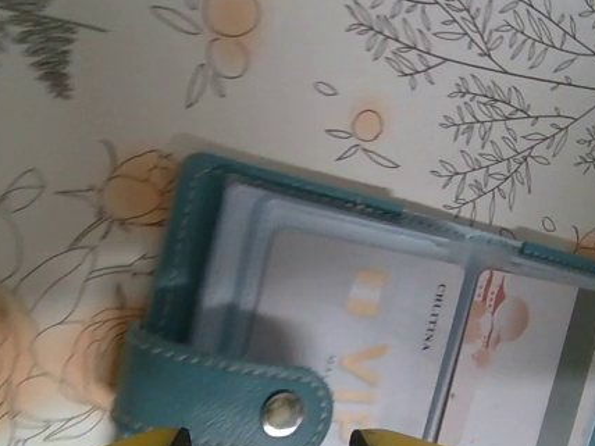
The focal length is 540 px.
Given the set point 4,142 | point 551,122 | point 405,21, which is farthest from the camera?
point 551,122

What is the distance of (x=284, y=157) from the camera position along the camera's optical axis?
0.435 ft

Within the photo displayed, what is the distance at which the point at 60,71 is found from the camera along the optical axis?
111 millimetres

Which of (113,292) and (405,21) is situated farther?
(405,21)

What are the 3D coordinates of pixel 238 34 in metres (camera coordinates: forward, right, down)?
(0.125, -0.014, -0.043)

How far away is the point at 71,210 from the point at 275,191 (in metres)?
0.046

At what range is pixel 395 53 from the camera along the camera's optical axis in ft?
0.464

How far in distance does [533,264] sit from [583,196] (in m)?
0.033

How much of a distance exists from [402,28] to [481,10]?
0.025 metres

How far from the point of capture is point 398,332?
0.452 feet

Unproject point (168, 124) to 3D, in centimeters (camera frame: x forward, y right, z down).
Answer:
(12.1, -2.9, -2.2)

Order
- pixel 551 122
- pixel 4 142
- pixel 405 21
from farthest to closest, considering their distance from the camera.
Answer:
1. pixel 551 122
2. pixel 405 21
3. pixel 4 142

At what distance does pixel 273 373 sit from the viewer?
114 millimetres

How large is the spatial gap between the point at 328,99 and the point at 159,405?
8.2 cm

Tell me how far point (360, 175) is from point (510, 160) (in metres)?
0.049

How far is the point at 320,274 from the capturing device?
12.8 centimetres

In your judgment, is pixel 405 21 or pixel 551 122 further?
pixel 551 122

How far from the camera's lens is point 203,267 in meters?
0.120

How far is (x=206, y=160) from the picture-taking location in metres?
0.122

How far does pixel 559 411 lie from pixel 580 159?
0.253ft

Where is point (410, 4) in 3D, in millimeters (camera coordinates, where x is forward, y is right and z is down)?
(141, 28, -55)

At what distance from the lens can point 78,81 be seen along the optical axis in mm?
113

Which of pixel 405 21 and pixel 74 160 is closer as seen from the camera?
pixel 74 160
